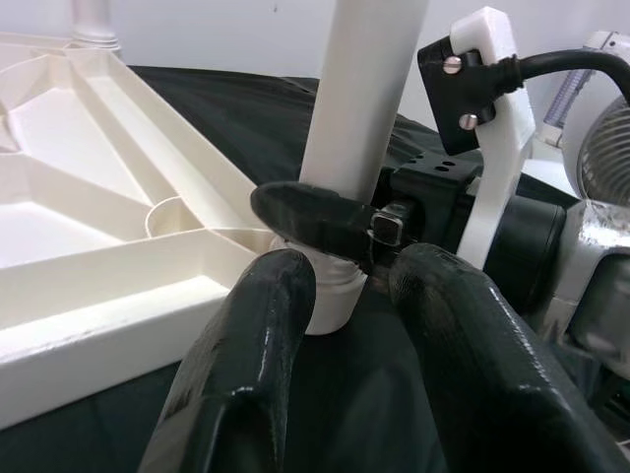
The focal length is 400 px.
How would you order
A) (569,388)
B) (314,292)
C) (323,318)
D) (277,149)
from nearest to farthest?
(569,388) < (314,292) < (323,318) < (277,149)

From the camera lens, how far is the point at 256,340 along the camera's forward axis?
61 mm

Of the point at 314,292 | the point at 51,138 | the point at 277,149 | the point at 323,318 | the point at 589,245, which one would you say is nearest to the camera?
the point at 314,292

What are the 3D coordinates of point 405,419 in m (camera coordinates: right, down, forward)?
(0.039, 0.082, 0.182)

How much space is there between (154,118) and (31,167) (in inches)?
5.35

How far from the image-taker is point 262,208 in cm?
17.0

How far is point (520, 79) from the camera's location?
11.9 cm

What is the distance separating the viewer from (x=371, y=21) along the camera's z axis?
0.143 metres

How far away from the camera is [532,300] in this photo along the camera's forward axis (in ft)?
0.479

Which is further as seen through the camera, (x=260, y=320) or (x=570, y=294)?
(x=570, y=294)

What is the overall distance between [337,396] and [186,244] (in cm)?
9.6

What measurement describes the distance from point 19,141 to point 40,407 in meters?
0.211

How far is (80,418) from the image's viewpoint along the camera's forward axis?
147 millimetres

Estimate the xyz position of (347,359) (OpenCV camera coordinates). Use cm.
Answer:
(1.5, 6.2, 20.3)

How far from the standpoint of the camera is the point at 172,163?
0.290 metres

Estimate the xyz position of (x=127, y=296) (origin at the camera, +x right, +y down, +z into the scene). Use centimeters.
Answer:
(-7.8, 2.4, 16.5)

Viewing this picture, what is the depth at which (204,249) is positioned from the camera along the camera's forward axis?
0.181 meters

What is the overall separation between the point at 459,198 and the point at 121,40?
1.643ft

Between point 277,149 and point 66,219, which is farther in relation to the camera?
point 277,149

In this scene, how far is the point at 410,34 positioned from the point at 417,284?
0.350 ft

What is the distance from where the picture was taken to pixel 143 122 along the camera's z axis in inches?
13.39

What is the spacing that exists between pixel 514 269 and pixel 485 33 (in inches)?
3.13

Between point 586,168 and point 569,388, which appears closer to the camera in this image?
point 569,388
